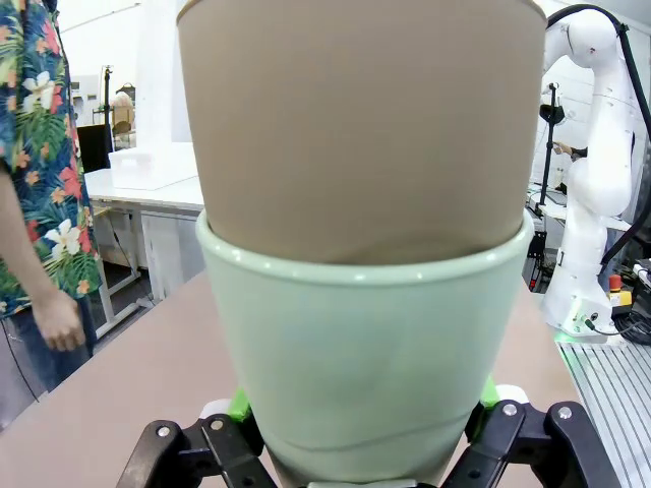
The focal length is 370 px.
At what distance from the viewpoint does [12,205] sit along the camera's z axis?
432 mm

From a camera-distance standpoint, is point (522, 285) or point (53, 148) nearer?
point (53, 148)

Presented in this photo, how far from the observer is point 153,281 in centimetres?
220.0

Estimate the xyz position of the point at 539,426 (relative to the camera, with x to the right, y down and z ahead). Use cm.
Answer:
(5.9, 4.9, 8.2)

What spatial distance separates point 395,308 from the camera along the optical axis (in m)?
0.060

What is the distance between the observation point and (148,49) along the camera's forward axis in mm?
1635

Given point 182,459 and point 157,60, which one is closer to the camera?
point 182,459

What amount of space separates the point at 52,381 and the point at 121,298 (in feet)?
6.201

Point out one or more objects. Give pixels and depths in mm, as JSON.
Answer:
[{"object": "brown cup", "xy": [361, 122], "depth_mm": 50}, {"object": "mint cup", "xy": [366, 377], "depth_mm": 68}]

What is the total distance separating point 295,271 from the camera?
2.38 inches

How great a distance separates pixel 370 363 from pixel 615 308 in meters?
1.023

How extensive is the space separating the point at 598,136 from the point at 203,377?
0.839 meters

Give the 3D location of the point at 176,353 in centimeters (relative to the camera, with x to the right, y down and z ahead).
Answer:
(-18.6, 12.8, 42.1)

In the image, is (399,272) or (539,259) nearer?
(399,272)

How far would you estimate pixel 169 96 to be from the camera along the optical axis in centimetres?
172.3

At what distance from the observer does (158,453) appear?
0.252ft

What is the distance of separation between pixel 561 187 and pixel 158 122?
9.277 feet

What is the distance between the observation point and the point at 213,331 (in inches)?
18.61
